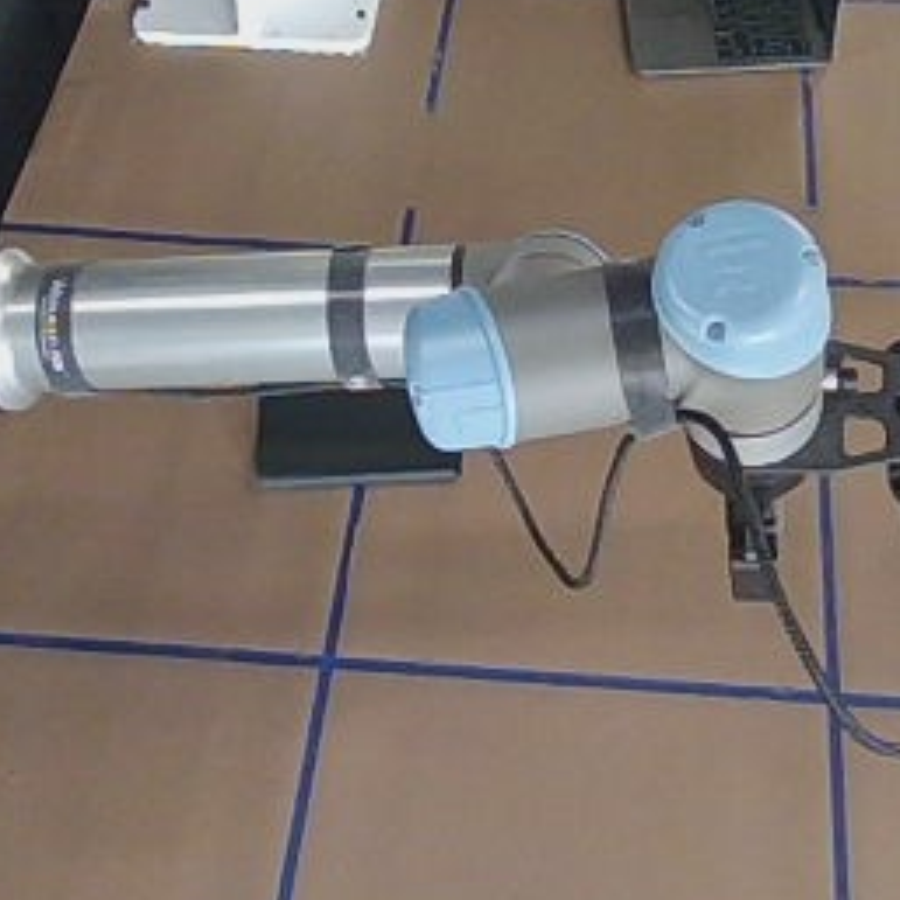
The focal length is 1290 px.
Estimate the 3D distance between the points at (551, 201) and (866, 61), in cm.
39.3
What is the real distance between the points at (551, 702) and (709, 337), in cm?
54.7
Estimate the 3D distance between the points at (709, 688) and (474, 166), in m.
0.576
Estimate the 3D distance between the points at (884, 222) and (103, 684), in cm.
81.9
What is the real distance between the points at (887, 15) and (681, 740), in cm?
84.7
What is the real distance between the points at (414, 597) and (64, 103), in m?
0.684
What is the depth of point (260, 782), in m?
0.973
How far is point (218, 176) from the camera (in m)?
1.311
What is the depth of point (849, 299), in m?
1.227
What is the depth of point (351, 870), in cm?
93.6
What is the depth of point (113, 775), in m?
0.976
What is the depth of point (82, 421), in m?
1.150
